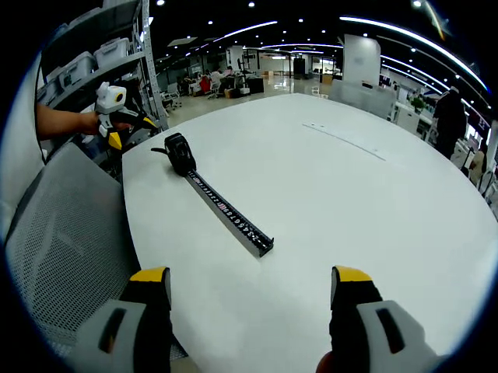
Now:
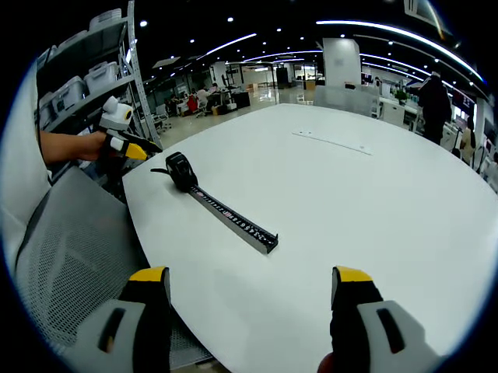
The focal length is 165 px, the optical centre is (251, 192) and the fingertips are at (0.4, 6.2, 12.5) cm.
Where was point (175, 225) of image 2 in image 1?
[167, 212]
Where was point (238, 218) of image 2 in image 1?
[233, 213]
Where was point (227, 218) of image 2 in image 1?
[221, 211]
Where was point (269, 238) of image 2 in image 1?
[263, 240]
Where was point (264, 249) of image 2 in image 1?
[256, 252]
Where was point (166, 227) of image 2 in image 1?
[157, 213]
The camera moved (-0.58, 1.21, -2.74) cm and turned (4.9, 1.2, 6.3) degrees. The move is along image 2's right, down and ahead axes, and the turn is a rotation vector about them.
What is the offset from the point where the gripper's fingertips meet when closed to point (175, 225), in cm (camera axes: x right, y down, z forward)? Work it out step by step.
In image 1: (167, 212)
Lens distortion: small
Corrected for the turn = (167, 212) rotated by (-4.9, -1.2, -6.3) degrees = (165, 236)
Shift in y = 236 - 225 = 11 px
Pixels from centre = 236 - 192 = 44 px
Depth = (focal length · move down - pixels from centre · move ahead) / shift = (165 · 1.21 - 44 · (-2.74)) / 11 = (199.65 - (-120.56)) / 11 = 320.21 / 11 = 29.1 cm
Right of the camera ≈ -14.8 cm
Down from the camera ≈ 6.6 cm
From the fingertips = (right, down, depth) - fingertips = (-14.8, 6.6, 29.1) - (0.4, 6.2, 12.5) = (-15.2, 0.4, 16.6) cm
Between the fingers? no
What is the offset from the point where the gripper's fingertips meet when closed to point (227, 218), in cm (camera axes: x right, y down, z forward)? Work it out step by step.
In image 1: (221, 211)
Lens distortion: small
Corrected for the turn = (221, 211) rotated by (-4.9, -1.2, -6.3) degrees = (220, 229)
Shift in y = 229 - 218 = 11 px
Pixels from centre = 229 - 192 = 37 px
Depth = (focal length · move down - pixels from centre · move ahead) / shift = (165 · 1.21 - 37 · (-2.74)) / 11 = (199.65 - (-101.38)) / 11 = 301.03 / 11 = 27.4 cm
Right of the camera ≈ -4.1 cm
Down from the camera ≈ 4.5 cm
From the fingertips = (right, down, depth) - fingertips = (-4.1, 4.5, 27.4) - (0.4, 6.2, 12.5) = (-4.5, -1.7, 14.9) cm
Between the fingers? no
